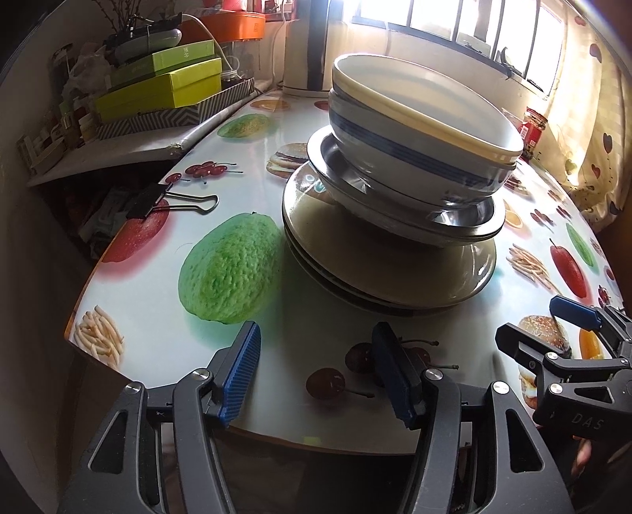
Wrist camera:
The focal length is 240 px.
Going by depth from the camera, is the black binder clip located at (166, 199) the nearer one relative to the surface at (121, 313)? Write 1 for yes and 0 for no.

0

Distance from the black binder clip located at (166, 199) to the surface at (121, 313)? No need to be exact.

5 in.

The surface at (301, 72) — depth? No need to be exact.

14 in.

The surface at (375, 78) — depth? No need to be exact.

5 in.

